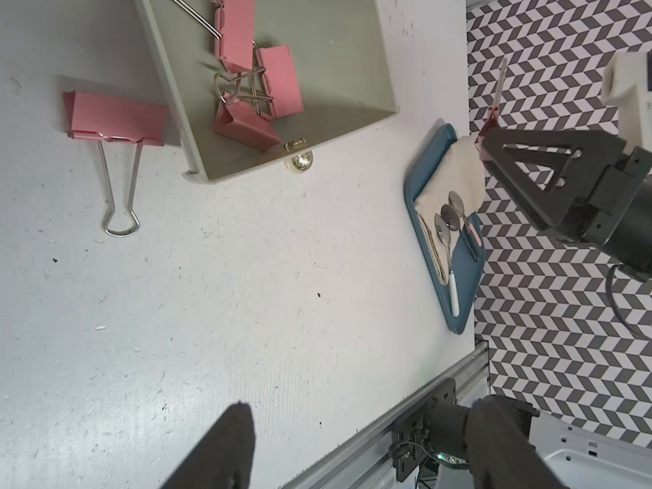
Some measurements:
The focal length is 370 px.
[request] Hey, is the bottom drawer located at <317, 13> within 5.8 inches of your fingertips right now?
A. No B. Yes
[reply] A
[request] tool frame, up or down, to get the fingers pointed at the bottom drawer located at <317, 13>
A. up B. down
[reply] A
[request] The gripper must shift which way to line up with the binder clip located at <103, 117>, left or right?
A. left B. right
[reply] A
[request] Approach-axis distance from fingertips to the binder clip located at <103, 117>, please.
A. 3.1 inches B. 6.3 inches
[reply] B
